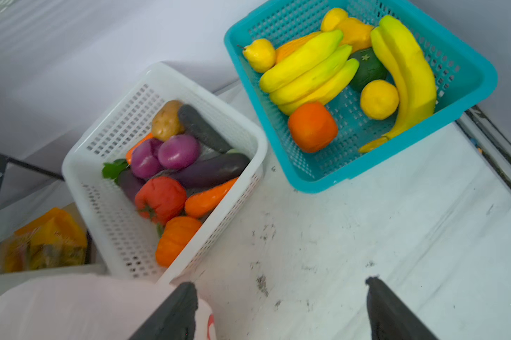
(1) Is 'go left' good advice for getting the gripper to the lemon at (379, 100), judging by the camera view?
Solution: no
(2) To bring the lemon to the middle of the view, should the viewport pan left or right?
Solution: right
